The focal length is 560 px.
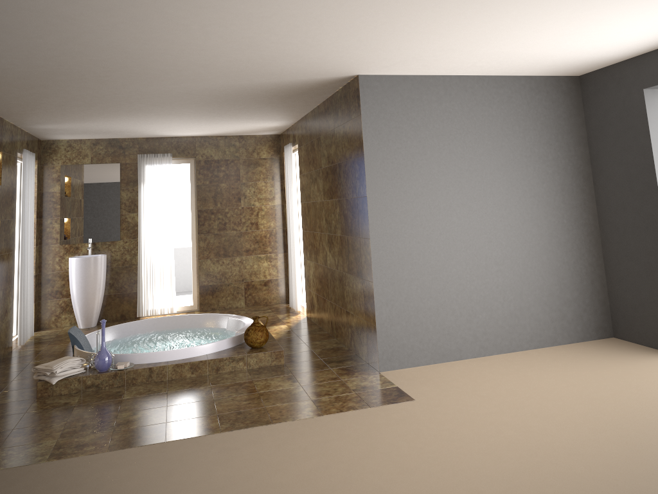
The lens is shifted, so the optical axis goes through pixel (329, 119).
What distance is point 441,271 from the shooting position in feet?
15.9

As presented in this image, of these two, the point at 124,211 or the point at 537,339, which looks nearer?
the point at 537,339

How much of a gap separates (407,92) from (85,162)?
5007mm

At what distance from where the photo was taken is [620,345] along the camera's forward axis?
16.1 feet

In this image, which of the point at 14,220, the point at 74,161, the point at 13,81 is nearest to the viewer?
the point at 13,81

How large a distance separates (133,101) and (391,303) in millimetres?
3118

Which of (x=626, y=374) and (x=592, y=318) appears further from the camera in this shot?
(x=592, y=318)

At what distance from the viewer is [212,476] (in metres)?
2.93

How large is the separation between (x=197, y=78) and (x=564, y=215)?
11.8ft

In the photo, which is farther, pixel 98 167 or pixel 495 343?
pixel 98 167

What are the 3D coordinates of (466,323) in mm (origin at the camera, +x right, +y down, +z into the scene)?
(1196, 1769, 4818)

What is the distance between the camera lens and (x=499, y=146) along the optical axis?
17.0 feet

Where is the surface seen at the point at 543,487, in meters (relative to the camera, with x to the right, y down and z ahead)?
(1.01, 1.73, 2.61)

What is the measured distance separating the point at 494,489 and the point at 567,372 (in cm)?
194

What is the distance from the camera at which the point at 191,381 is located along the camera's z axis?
460 centimetres

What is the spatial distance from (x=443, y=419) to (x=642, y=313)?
2.43 metres

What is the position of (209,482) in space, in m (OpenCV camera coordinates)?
(-0.61, 1.87, 2.86)

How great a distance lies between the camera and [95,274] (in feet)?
23.6

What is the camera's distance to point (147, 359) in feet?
15.7

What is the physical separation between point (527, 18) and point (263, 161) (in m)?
5.47

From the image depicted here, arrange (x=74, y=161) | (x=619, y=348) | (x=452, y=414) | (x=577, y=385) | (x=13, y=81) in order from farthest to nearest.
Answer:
1. (x=74, y=161)
2. (x=619, y=348)
3. (x=13, y=81)
4. (x=577, y=385)
5. (x=452, y=414)

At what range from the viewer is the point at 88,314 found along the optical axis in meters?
7.13

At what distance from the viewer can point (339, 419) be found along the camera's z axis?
360 centimetres
